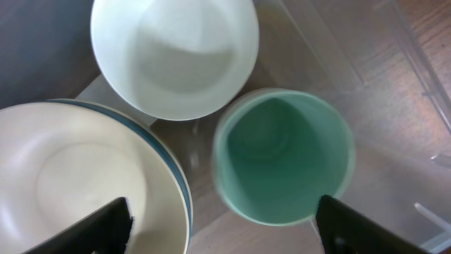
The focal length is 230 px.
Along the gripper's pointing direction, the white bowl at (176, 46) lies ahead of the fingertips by 14.9cm.
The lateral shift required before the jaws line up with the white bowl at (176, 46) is 4.5cm to the left.
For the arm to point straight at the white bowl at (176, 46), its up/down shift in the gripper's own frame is 4.7cm up.
